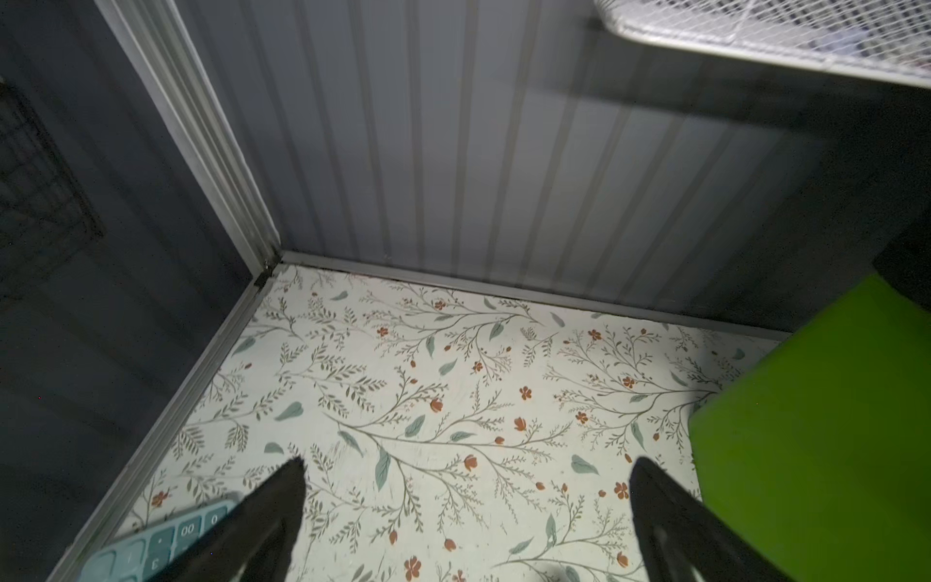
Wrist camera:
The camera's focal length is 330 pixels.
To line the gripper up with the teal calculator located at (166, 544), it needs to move 269 mm left.
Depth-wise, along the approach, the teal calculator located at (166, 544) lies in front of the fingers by 110 mm.
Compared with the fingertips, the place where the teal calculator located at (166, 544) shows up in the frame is lower.
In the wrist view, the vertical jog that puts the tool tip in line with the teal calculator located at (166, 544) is 237 mm down.
